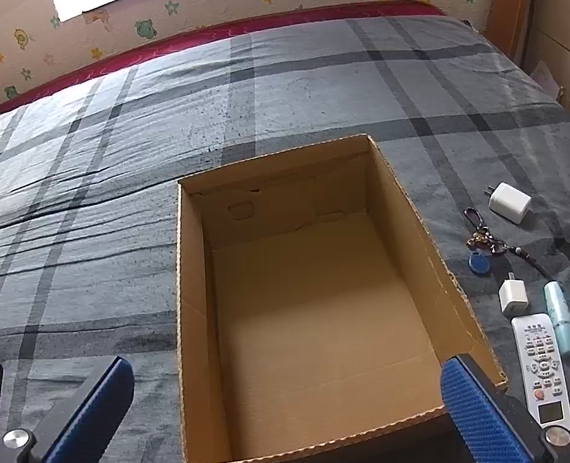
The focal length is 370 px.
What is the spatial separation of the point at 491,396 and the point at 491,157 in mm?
538

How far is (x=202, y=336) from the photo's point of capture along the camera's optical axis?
0.300 meters

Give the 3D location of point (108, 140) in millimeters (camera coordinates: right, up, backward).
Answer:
(-377, 199, -717)

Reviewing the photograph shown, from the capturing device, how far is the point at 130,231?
20.53 inches

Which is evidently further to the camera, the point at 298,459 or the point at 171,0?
the point at 171,0

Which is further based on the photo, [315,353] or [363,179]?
[363,179]

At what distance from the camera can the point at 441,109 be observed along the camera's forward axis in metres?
0.616

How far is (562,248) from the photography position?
15.05 inches

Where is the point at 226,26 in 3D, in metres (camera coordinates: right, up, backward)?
(-0.208, 0.741, -1.184)

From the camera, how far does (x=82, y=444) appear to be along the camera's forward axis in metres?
0.071

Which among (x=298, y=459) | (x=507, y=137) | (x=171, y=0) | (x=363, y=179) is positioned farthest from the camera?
(x=171, y=0)

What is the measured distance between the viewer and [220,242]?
465 mm

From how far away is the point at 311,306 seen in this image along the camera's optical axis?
1.293 feet

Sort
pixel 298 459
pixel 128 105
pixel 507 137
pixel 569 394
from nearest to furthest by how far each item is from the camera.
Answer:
1. pixel 298 459
2. pixel 569 394
3. pixel 507 137
4. pixel 128 105

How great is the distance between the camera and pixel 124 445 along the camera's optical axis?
30.1 centimetres

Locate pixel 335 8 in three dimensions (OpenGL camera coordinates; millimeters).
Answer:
(185, 828, -1186)

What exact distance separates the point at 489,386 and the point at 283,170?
0.345 m

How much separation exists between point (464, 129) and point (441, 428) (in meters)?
0.501

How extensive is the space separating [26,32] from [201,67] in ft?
3.145

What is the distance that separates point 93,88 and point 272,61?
518 mm

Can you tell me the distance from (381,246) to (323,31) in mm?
719

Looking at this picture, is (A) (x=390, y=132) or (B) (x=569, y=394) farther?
(A) (x=390, y=132)

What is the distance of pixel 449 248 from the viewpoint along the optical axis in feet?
1.362
